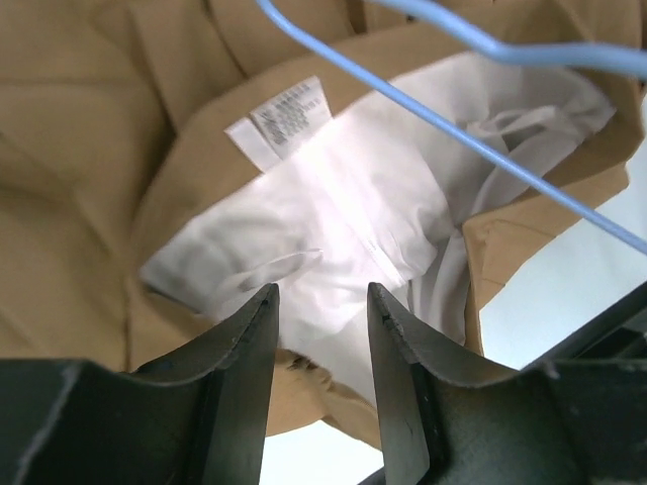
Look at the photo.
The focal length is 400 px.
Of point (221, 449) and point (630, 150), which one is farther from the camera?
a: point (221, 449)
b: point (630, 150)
b: point (630, 150)
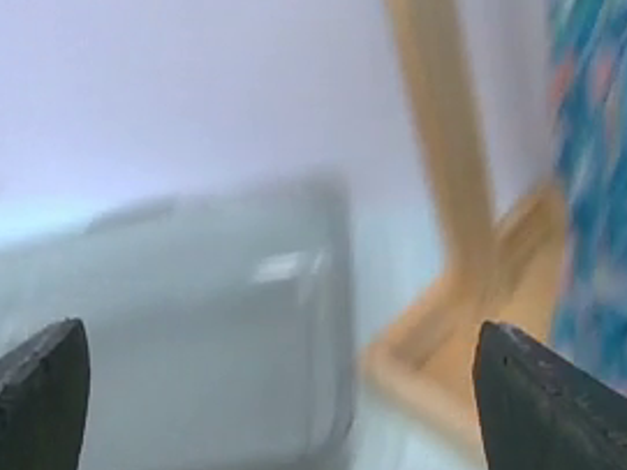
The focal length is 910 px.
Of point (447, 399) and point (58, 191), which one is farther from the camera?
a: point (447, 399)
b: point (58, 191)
b: point (58, 191)
